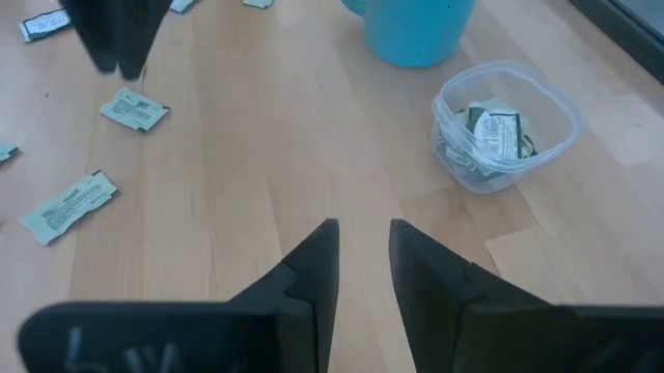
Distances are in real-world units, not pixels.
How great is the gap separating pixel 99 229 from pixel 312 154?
0.550 ft

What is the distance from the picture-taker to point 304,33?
1.189ft

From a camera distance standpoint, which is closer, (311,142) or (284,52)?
(311,142)

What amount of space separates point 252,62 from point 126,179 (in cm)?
16.3

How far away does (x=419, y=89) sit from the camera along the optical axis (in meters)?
0.32

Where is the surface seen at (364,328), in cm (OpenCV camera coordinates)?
(2.2, 8.8, 20.7)

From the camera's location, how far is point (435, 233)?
24.0 centimetres

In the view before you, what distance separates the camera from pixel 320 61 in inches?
13.34

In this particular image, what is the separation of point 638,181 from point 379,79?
228 mm

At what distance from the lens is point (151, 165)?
27.2 centimetres

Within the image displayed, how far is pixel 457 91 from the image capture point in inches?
10.04

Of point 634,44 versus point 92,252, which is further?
point 634,44

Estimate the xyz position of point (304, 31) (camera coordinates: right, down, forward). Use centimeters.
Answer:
(-2.7, -16.8, 36.5)

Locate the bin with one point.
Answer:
(549, 98)

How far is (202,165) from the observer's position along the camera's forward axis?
0.894ft

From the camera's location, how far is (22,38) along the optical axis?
0.36m

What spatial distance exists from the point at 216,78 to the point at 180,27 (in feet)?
0.33

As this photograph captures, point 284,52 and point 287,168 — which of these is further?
point 284,52
